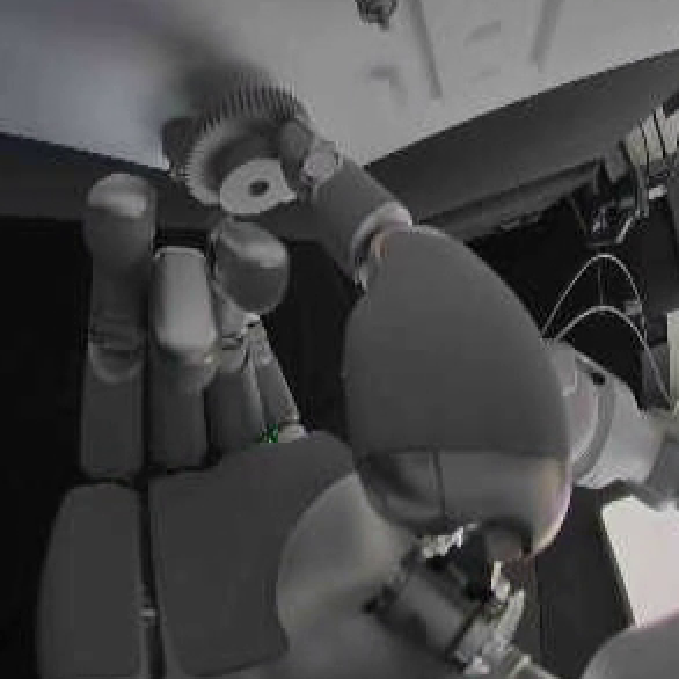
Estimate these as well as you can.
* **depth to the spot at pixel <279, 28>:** 8.9 cm
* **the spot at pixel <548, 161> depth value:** 40.0 cm
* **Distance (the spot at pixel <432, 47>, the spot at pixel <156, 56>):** 11.7 cm
